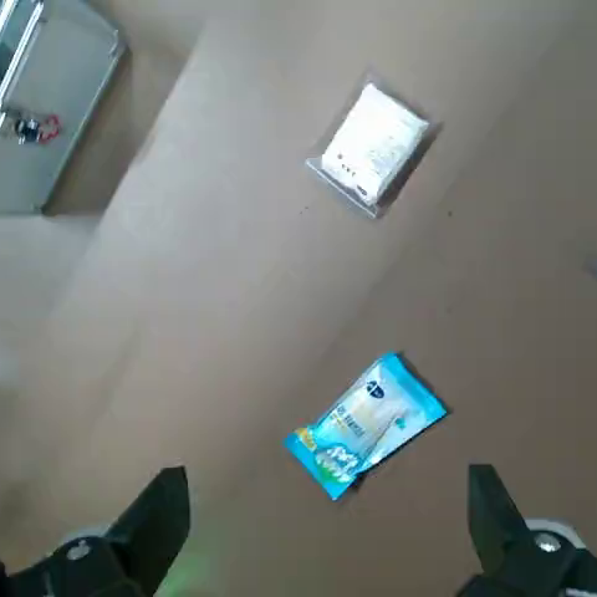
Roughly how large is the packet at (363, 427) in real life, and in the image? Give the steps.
Physical span ~ 17.1 cm
Opposite edges: (311, 472), (418, 381)
Span in pixels = sqrt((418 - 311)**2 + (472 - 381)**2) = 140 px
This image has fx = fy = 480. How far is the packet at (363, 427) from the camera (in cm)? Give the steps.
Depth = focal length * physical span / span in pixels = 480 * 17.1 / 140 = 58.6 cm
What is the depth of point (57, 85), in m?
0.492
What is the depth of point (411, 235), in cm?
51.4
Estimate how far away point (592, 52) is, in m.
0.448
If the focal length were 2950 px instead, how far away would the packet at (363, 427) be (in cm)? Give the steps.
Depth = focal length * physical span / span in pixels = 2950 * 17.1 / 140 = 360.3 cm
